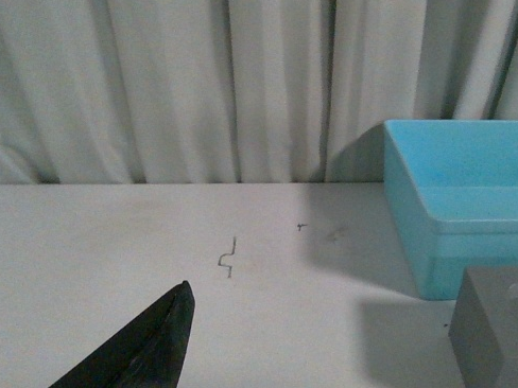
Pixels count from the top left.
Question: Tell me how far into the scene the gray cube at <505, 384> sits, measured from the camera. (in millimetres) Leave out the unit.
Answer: 280

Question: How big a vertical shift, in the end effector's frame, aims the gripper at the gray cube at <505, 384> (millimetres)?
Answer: down 178

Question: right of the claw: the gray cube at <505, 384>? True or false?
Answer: True

